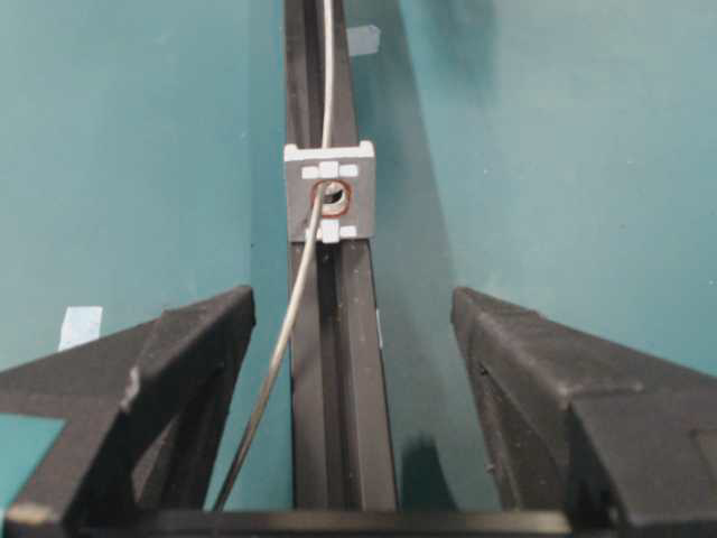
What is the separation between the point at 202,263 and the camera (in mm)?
209

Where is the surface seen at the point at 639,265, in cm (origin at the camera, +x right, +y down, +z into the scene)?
(8.2, -0.4, 21.0)

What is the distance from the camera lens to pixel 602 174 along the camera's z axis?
23.1cm

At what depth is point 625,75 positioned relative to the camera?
260mm

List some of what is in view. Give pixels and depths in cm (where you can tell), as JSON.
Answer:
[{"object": "wire", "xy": [287, 325]}, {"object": "small silvery metal fitting", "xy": [329, 193], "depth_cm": 16.2}]

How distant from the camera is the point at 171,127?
242 millimetres

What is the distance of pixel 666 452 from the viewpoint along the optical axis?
7.0cm

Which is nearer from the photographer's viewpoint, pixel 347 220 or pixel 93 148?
pixel 347 220

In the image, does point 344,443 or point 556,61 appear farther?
point 556,61

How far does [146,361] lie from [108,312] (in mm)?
116

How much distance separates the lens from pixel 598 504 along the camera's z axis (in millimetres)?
72

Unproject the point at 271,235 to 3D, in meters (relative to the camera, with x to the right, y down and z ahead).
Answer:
(-0.024, -0.013, 0.215)

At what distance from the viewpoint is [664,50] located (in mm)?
268

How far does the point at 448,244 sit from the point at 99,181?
0.361 feet

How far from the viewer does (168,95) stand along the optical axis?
25.1 centimetres

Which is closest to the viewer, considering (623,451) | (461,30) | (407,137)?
(623,451)

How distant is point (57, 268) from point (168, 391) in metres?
0.13

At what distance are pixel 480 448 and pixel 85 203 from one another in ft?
0.45
